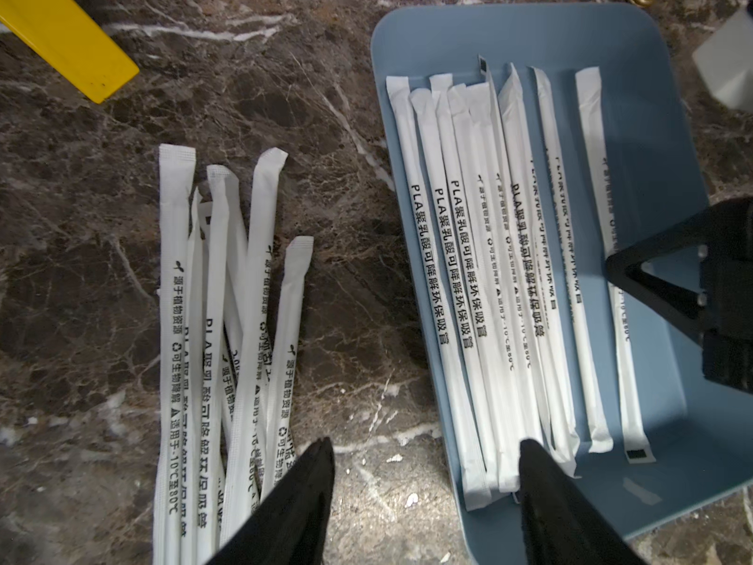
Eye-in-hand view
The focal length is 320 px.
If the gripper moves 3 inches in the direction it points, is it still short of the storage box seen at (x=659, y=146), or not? Yes
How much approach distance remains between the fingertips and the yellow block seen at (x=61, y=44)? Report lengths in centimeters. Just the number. 12.5
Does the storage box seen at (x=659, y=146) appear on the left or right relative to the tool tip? right
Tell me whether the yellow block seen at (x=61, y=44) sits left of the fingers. Yes
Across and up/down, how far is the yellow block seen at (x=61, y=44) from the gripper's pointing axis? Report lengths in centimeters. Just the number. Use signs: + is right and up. -17.6, 11.3
